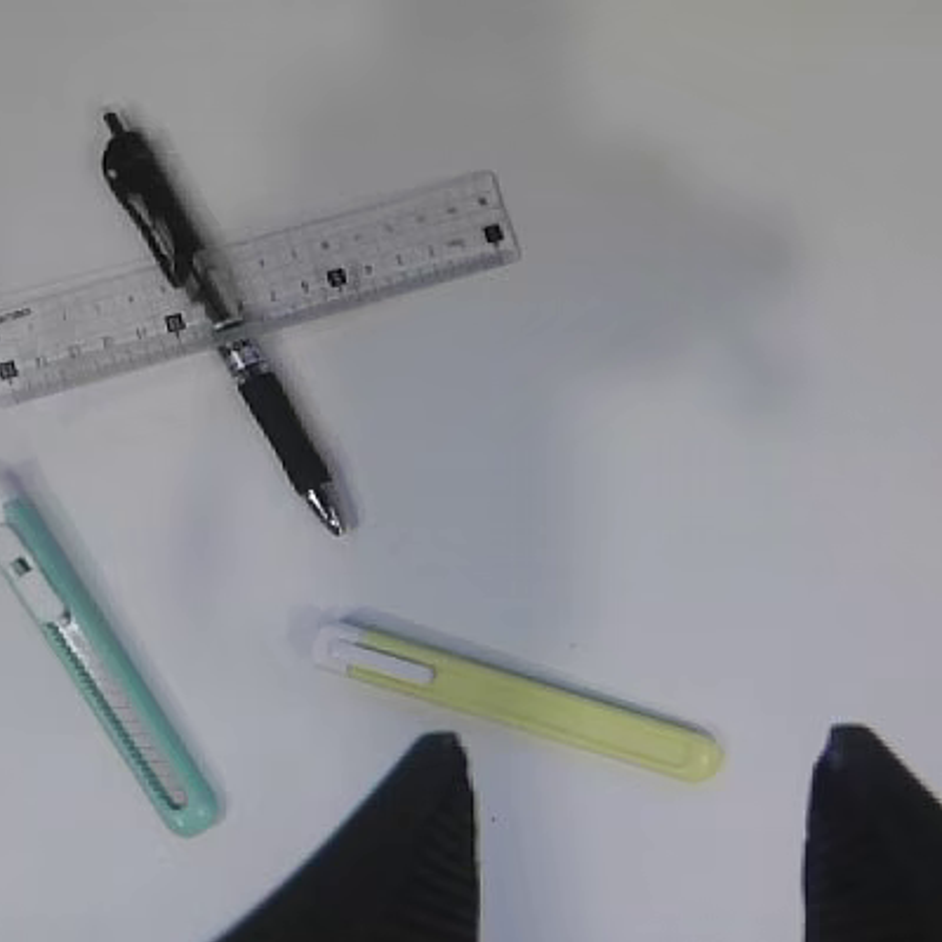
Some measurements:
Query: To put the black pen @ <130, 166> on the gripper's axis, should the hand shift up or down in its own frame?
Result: Up.
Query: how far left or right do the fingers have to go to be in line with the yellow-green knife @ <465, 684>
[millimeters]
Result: 48 millimeters to the left.
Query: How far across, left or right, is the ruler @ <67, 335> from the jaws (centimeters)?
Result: 16.5 centimeters to the left.
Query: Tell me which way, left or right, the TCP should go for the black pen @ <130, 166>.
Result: Left.
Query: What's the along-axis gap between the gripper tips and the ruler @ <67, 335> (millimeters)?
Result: 245 millimeters.
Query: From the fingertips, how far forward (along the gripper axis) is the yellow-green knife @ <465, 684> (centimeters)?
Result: 20.2 centimeters.
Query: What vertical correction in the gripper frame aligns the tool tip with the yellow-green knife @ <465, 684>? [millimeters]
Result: 118 millimeters down.
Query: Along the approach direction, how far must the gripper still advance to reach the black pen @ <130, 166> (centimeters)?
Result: 27.2 centimeters.
